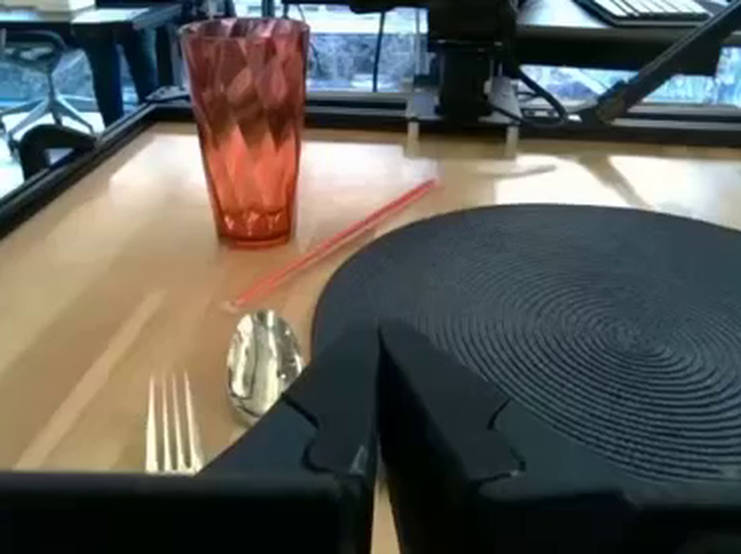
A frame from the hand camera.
### In a NumPy image array indexed as img[row, col] with row 0 at the top, is the row index of the cup smaller than that of the red straw? Answer in JSON.
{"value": "yes"}

### Want the cup closer to the image centre? Push it from which side, right or left? Answer in JSON.
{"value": "left"}

### Which is nearer to bumping into the top border of the picture: the cup or the red straw? Answer in JSON.
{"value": "the cup"}

